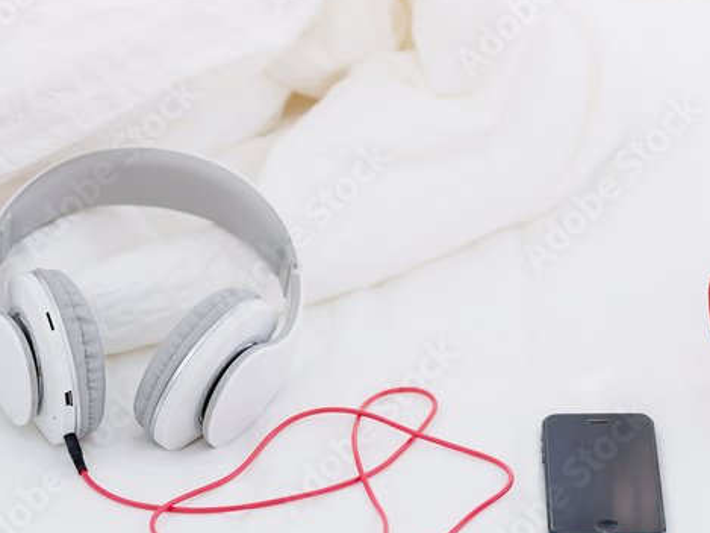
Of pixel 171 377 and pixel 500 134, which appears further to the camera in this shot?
pixel 500 134

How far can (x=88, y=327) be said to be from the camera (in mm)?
831

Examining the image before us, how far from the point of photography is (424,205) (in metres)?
1.05

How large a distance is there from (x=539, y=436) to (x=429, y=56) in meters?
0.43

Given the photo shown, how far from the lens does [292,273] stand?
90 cm

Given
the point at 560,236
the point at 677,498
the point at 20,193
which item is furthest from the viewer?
the point at 560,236

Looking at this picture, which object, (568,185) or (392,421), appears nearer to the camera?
(392,421)

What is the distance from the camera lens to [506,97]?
1137 millimetres

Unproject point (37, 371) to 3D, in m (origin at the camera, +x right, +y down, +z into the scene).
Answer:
(-0.21, 0.07, 0.82)

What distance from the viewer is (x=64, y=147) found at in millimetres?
964

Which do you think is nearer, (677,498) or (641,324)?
(677,498)

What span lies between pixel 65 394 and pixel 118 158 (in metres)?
0.21

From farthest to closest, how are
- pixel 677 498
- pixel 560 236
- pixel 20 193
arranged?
1. pixel 560 236
2. pixel 20 193
3. pixel 677 498

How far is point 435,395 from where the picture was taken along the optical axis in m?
0.89

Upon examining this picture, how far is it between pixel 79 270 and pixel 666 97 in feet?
2.25

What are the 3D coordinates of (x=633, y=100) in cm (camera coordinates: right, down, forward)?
(29, -17, 127)

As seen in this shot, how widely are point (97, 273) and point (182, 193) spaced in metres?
0.09

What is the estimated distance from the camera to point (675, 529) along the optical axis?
2.43 ft

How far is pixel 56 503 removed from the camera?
31.6 inches

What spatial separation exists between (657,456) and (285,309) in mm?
320

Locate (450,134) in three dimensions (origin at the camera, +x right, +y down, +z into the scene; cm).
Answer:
(9, -12, 109)

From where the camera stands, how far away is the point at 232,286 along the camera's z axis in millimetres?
936

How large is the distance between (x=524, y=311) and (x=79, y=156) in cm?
37
